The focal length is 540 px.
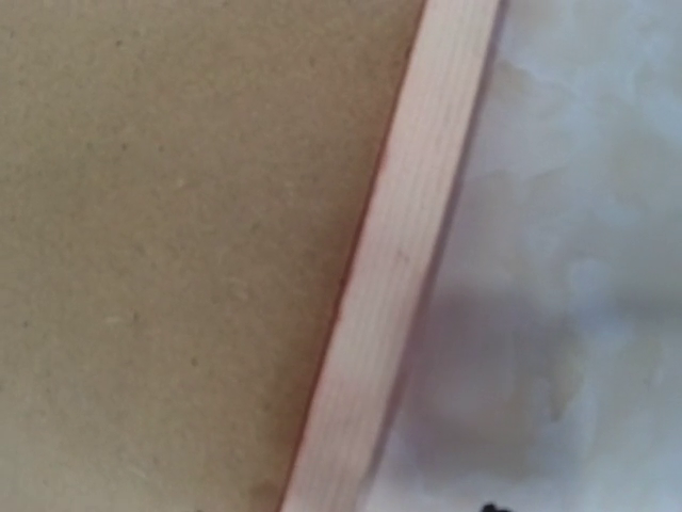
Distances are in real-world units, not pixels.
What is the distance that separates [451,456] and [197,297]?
7.4 cm

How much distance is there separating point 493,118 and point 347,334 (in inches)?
2.51

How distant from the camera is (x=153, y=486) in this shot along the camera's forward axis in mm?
132

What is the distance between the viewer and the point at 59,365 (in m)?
0.134

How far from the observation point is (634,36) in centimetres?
13.0

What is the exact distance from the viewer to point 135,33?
13.3 cm

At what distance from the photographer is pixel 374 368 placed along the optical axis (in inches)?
4.76

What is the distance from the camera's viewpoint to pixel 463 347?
12.9 cm

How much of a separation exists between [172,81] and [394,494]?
119 mm

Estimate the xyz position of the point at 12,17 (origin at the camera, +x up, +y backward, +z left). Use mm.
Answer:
(68, -134, 92)

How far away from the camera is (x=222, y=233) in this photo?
0.132 meters

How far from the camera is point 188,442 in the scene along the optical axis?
13.2 cm

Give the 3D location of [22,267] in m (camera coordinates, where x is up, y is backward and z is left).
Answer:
(-0.003, -0.135, 0.084)

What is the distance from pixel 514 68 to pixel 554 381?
7.9 cm

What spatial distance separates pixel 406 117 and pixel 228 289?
59mm

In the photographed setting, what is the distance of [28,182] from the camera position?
135 mm

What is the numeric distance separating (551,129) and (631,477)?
9.4cm

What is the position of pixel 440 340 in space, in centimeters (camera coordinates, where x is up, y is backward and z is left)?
(-2.0, -13.0, -2.5)
